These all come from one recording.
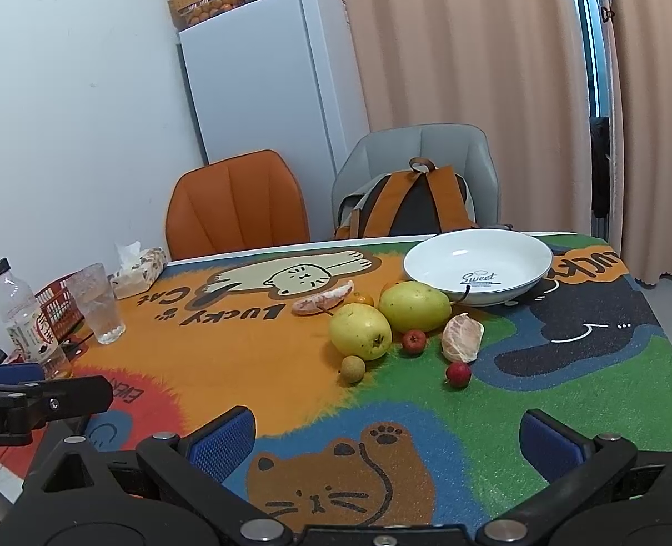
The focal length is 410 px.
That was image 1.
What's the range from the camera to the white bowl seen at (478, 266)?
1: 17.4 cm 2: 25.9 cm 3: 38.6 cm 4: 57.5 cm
4
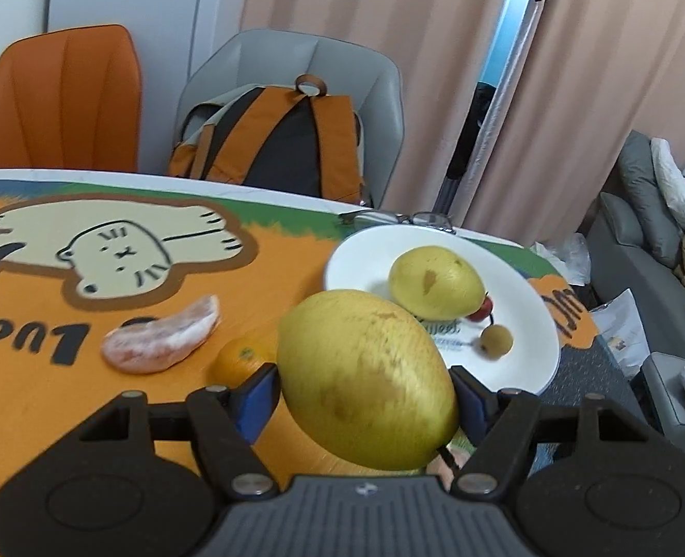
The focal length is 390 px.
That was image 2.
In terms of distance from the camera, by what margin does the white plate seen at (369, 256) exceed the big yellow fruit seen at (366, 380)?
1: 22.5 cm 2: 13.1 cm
1
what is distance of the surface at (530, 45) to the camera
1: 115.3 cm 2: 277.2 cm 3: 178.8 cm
1
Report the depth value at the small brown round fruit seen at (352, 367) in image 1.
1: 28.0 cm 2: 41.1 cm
2
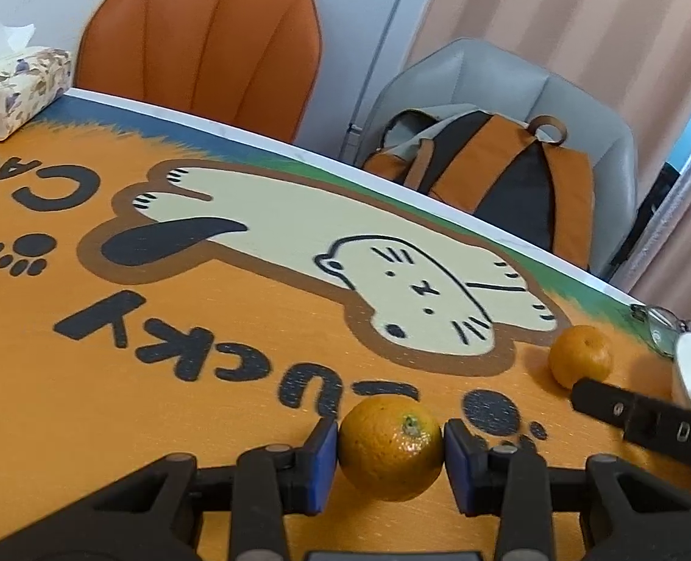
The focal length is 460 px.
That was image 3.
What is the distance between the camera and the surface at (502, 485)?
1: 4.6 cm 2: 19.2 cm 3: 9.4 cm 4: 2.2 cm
3
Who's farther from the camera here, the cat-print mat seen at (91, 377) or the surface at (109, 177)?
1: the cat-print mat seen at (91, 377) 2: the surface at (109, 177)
2
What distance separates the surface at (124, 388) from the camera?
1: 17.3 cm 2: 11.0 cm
1
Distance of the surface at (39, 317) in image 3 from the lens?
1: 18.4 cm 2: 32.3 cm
1
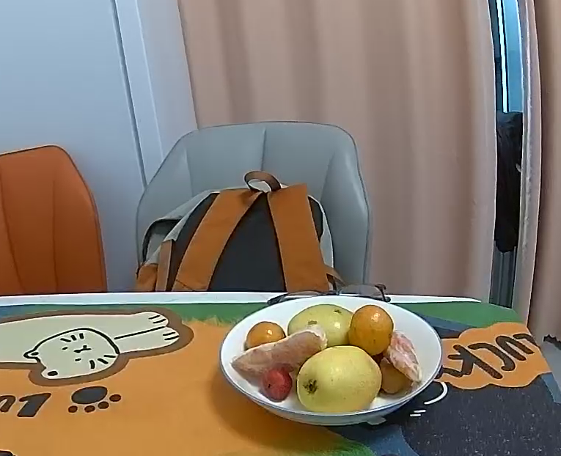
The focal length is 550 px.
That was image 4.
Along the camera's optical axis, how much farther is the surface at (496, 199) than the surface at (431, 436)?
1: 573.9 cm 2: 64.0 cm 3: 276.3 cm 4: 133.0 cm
4
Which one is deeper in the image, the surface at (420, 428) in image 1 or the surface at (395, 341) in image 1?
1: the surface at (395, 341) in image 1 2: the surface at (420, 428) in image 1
1
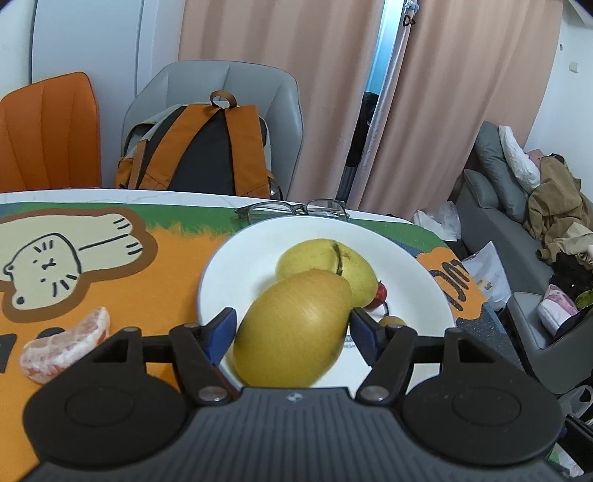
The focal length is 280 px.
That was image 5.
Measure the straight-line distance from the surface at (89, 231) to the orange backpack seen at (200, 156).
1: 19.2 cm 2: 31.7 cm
2
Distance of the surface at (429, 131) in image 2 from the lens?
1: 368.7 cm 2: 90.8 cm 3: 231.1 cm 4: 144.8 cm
4
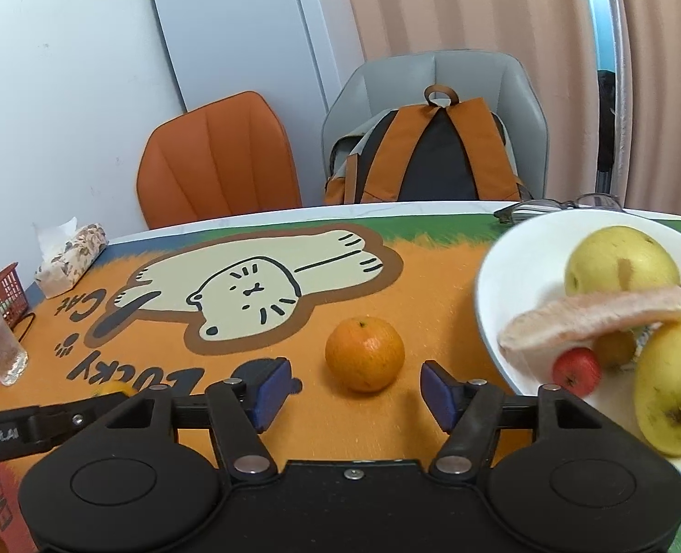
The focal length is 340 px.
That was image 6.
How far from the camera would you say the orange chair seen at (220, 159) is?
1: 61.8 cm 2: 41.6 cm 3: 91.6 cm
3
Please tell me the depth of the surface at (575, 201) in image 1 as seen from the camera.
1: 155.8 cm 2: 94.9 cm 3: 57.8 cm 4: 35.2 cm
1
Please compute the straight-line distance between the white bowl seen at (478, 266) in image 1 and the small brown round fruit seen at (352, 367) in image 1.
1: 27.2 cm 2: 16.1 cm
1
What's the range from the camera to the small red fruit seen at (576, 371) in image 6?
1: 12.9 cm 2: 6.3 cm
1
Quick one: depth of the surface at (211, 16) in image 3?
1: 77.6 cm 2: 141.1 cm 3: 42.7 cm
1
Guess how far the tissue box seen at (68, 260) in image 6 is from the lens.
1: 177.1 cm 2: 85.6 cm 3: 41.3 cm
3
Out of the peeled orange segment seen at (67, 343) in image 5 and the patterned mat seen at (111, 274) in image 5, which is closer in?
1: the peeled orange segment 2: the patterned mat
1
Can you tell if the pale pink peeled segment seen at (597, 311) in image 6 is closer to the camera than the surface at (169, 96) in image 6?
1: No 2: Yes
2
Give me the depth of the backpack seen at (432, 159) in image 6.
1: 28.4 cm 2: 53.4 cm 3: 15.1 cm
2
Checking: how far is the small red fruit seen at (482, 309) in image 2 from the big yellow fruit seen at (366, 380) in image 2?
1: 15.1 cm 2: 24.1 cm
2
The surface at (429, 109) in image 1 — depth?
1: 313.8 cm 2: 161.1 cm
2
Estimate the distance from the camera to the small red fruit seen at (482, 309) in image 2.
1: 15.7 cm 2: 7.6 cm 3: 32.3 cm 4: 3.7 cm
3
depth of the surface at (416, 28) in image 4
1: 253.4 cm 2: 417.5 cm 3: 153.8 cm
3
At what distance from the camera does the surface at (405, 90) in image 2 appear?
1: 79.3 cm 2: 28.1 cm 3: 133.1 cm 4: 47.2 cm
3
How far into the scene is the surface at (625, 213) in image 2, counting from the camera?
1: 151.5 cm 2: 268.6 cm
1
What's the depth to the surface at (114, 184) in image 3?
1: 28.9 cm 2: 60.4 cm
1
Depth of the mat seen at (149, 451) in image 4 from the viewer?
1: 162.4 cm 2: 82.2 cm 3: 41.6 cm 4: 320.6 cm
3
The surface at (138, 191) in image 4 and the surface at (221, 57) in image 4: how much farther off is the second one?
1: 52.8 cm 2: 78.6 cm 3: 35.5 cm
3
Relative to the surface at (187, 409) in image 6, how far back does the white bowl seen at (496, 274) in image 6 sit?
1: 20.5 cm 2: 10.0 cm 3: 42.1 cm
2
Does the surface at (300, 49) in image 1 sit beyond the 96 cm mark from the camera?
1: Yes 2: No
1
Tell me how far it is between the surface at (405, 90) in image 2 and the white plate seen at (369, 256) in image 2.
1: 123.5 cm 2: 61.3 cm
1
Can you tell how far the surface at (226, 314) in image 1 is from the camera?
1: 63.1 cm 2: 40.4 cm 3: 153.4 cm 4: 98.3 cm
1
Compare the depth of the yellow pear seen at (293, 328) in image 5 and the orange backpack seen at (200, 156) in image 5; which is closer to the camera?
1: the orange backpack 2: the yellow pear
2
